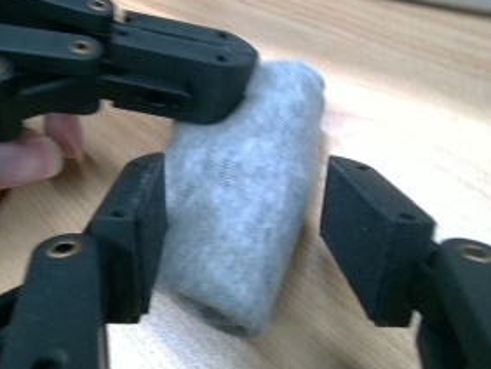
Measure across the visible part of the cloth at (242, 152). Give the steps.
Physical span ≈ 6.7 cm
Edge pixels: (197, 306), (270, 61)
Span in pixels = √((270 − 197)² + (306 − 61)²) = 256 px
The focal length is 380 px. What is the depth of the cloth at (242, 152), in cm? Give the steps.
Depth = focal length × physical span ÷ span in pixels = 380 × 6.7 ÷ 256 = 9.9 cm
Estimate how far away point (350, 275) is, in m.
0.079
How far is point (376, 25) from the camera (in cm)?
15.5
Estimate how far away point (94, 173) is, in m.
0.160
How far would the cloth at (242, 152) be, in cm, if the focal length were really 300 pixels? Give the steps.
Depth = focal length × physical span ÷ span in pixels = 300 × 6.7 ÷ 256 = 7.9 cm
